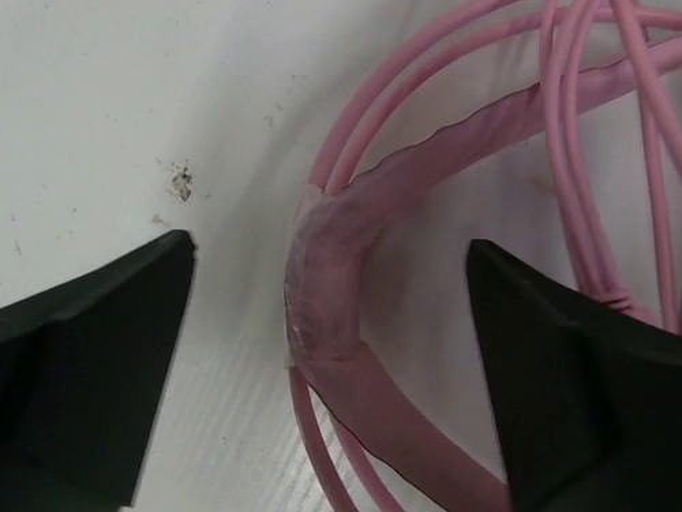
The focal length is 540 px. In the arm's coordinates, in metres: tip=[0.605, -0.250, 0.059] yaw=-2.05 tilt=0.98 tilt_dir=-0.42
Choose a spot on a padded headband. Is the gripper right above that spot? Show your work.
Padded headband: at (347, 234)
Going straight down, the gripper lands at: (327, 249)
Error right in the picture: about 0.007 m
Error up in the picture: about 0.005 m
Picture right, in the arm's axes = (cos(yaw), sin(yaw)) = (cos(-2.05), sin(-2.05)) = (-0.461, -0.887)
Picture up, in the arm's axes = (-sin(yaw), cos(yaw)) = (0.887, -0.461)
Move = error right * picture right + error up * picture up = 0.007 * (-0.461, -0.887) + 0.005 * (0.887, -0.461) = (0.001, -0.009) m
Target = tip + move = (0.605, -0.250) + (0.001, -0.009) = (0.606, -0.259) m
Length of the move = sqrt(0.001^2 + (-0.009)^2) = 0.009 m
Lined up (within 0.02 m)? 0.009 < 0.02, so yes
